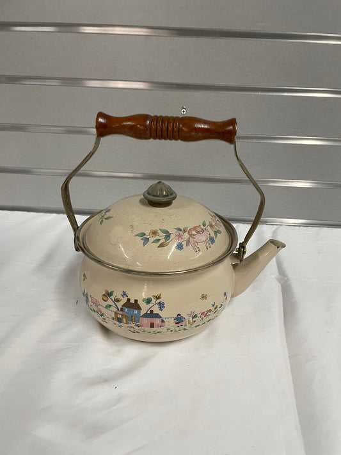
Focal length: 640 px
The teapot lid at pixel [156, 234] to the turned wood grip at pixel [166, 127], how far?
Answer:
11.9 centimeters
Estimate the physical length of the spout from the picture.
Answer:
8.7 centimeters
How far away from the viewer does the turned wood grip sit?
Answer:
70.5 centimeters
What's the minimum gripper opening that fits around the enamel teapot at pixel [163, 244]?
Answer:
24.5 centimeters
